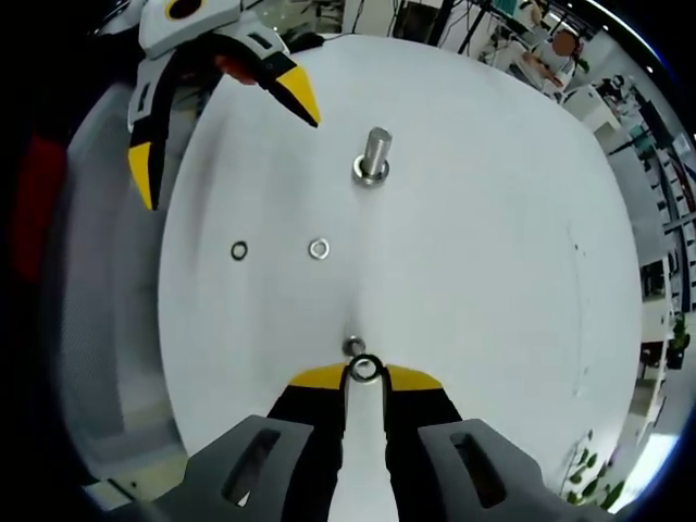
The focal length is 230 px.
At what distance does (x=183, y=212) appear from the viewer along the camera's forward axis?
0.669ft

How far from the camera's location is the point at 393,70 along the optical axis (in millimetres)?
280

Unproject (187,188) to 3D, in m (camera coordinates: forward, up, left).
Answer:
(0.210, 0.092, 0.200)

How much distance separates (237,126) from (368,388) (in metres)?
0.34

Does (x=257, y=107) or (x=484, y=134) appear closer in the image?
(x=257, y=107)

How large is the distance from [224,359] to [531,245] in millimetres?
380

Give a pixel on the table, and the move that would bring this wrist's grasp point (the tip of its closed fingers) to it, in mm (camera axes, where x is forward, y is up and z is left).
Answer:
(489, 218), offset (113, 119, -156)

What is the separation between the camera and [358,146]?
0.24 m

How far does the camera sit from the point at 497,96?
30.5cm

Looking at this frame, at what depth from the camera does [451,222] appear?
0.757 ft

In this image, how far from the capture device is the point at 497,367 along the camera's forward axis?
206mm

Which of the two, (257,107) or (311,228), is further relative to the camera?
(257,107)

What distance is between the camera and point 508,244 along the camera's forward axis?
0.771 feet

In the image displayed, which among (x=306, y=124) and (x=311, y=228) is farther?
(x=306, y=124)

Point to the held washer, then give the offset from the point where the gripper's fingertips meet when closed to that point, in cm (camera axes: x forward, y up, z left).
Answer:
(367, 369), offset (0.5, -0.1, -0.3)

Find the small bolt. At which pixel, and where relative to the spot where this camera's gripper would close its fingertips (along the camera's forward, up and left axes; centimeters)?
(355, 346), offset (6.9, -0.9, 0.5)

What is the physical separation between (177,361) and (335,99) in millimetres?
371

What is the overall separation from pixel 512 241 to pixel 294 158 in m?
0.28

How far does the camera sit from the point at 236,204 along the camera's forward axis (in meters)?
0.21

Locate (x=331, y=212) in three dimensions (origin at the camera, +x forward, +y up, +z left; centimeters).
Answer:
(21.9, 5.2, 2.4)
